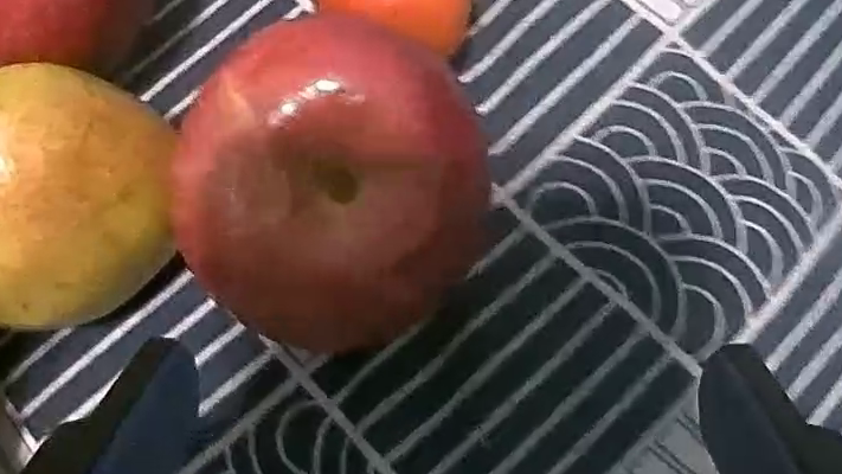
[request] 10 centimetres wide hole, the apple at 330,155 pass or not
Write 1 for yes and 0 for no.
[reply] 1
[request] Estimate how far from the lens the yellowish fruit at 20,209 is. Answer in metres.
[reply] 0.135 metres.
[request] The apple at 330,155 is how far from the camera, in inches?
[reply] About 5.5 inches.
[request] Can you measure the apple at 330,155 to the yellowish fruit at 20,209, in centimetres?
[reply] About 6.9 centimetres, straight-line.
